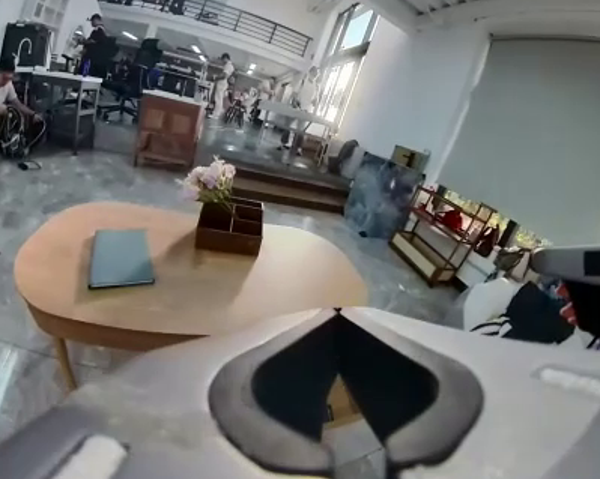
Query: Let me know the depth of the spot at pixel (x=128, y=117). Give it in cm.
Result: 237.5 cm from the camera.
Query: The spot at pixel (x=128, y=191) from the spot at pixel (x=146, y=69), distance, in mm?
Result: Straight line: 1828 mm.
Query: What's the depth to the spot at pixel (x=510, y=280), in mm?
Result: About 1200 mm.
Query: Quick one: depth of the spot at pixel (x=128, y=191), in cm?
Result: About 160.0 cm.
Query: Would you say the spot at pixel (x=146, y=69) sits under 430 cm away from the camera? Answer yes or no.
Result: yes
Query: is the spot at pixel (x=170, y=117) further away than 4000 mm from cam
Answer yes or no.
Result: no
